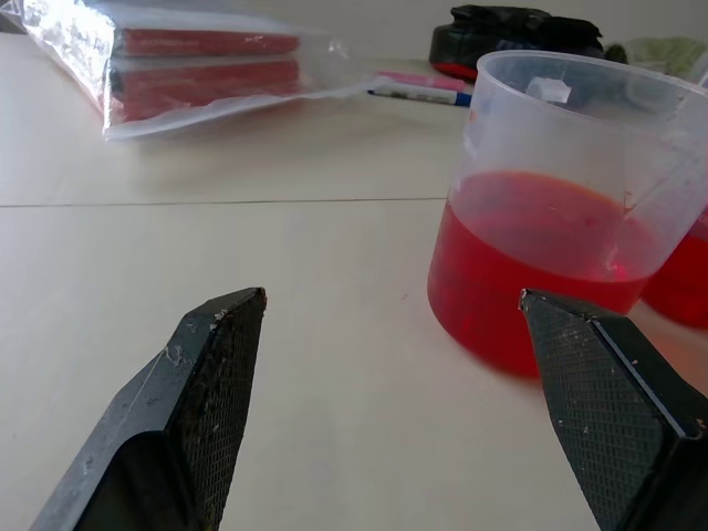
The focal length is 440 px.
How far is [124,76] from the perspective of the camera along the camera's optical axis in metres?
0.320

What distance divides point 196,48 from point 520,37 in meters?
0.359

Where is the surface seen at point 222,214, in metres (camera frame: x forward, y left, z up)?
(0.254, 0.076, 0.031)

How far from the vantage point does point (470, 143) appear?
163 millimetres

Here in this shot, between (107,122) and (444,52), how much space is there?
410 mm

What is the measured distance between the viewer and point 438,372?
0.586ft

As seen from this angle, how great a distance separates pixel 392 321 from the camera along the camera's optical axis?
0.200m

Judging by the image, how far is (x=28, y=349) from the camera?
0.166m

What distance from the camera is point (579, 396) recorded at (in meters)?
0.078

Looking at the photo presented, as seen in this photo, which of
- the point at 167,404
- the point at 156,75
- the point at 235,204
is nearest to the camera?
the point at 167,404

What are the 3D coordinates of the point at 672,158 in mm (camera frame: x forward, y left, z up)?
(129, -95, 32)

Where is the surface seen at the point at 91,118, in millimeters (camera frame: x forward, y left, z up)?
(338, 206, 116)

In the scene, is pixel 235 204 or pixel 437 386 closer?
pixel 437 386

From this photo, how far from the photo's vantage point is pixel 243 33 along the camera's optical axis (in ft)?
1.185

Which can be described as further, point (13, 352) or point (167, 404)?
point (13, 352)

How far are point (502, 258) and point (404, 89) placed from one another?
13.64 inches

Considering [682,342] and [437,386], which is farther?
[682,342]

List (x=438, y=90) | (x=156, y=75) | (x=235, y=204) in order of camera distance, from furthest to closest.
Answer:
(x=438, y=90) → (x=156, y=75) → (x=235, y=204)

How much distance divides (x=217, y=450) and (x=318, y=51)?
0.418m

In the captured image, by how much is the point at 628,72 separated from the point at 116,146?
1.014 ft

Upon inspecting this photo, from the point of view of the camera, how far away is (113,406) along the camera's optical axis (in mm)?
61

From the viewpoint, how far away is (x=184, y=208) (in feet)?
0.833

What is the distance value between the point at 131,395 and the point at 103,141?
0.309m
